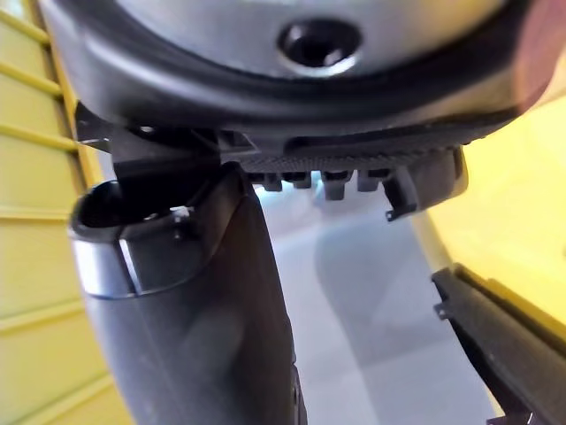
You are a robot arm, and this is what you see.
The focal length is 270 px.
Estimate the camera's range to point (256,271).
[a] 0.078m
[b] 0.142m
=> a
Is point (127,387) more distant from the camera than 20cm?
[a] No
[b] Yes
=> a
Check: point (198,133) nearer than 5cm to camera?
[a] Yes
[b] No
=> b
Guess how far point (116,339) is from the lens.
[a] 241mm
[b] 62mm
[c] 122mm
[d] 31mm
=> b
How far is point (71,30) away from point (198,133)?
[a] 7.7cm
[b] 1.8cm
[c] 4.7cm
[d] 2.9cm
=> d
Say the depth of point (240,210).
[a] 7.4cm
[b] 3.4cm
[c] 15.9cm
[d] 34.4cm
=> a
